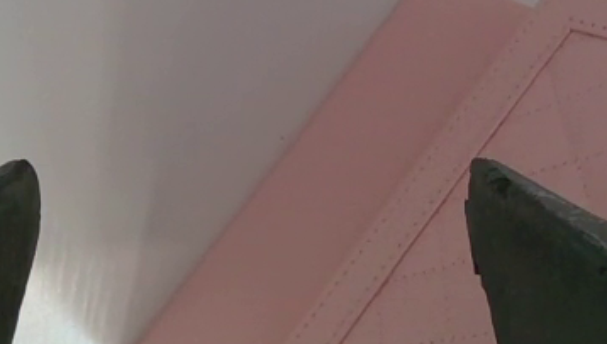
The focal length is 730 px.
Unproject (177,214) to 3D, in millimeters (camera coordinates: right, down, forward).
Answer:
(-52, 17, 300)

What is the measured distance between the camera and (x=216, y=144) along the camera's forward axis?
0.971 ft

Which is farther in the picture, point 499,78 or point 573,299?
point 499,78

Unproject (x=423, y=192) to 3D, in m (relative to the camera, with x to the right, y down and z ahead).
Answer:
(0.041, 0.006, 0.258)

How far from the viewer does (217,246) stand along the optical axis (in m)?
0.32

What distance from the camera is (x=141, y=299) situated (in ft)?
1.02

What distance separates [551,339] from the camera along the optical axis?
0.11 meters

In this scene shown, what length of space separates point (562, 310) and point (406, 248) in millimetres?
144

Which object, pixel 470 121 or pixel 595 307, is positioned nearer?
pixel 595 307

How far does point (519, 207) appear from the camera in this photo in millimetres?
123

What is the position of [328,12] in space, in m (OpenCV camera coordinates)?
(0.010, -0.067, 0.303)

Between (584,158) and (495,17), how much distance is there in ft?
0.31

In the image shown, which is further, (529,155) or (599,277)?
(529,155)

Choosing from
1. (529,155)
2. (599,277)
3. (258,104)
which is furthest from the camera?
(258,104)

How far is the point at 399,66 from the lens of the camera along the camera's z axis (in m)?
0.32

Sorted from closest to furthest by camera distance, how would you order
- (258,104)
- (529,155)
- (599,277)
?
1. (599,277)
2. (529,155)
3. (258,104)

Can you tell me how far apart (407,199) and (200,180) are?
88 mm

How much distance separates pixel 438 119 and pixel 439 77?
0.066 feet

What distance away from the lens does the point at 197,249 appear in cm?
31.9

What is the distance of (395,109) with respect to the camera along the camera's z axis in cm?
30.8

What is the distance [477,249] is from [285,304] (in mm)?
157

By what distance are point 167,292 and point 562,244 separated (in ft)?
0.78

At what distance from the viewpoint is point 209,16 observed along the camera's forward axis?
0.857 ft
